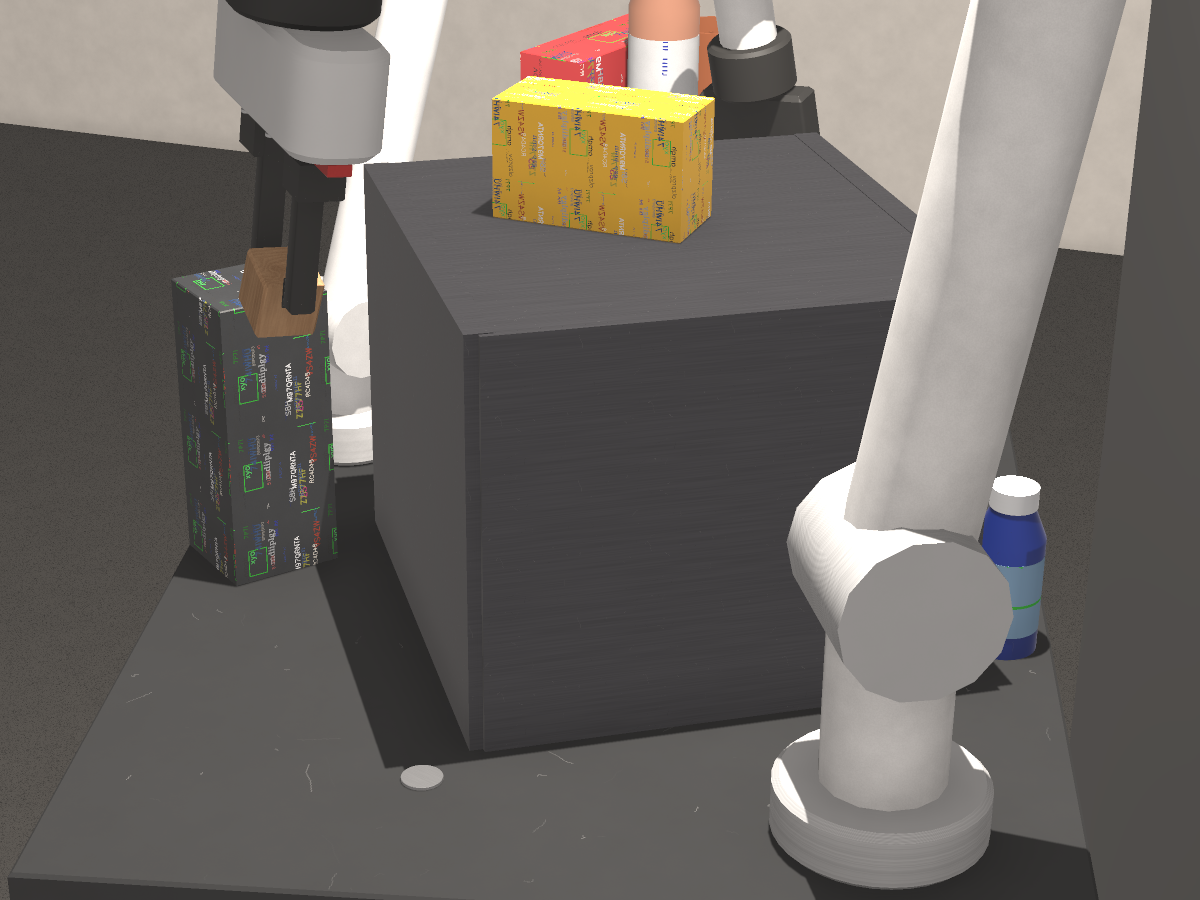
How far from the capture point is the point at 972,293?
1106 millimetres

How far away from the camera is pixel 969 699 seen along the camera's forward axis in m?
1.40

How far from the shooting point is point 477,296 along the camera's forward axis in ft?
4.21

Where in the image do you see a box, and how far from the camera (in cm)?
(253, 433), 148.2 cm

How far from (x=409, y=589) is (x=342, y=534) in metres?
0.12

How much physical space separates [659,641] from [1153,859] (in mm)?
735

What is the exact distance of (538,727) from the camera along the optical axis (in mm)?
1338

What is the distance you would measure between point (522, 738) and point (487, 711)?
29 mm

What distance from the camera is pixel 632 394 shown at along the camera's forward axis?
1.27m

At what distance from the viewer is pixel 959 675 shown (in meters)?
1.18

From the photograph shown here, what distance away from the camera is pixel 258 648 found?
4.732 ft

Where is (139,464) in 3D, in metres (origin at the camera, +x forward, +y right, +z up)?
(3.804, -0.758, -0.024)

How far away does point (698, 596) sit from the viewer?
1.33 m

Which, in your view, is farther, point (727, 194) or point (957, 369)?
point (727, 194)

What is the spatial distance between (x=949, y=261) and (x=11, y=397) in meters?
3.18

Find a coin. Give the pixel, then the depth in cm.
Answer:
[422,777], 130.6 cm

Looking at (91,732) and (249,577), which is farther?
(249,577)

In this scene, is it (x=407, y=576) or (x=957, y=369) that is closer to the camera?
(x=957, y=369)

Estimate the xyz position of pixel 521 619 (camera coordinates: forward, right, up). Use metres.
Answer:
(1.305, -0.044, -0.096)
